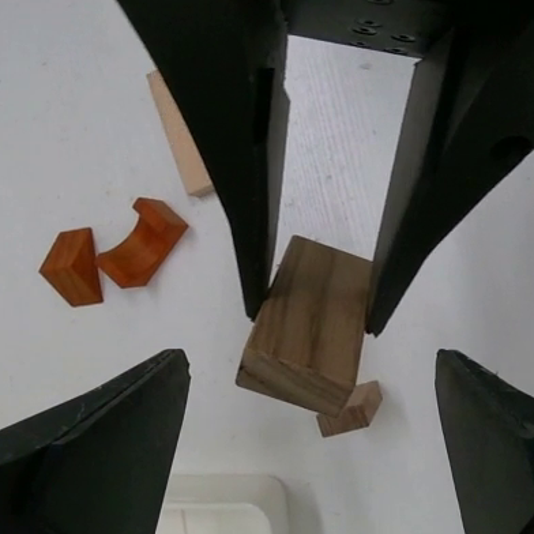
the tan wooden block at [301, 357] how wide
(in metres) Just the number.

0.029

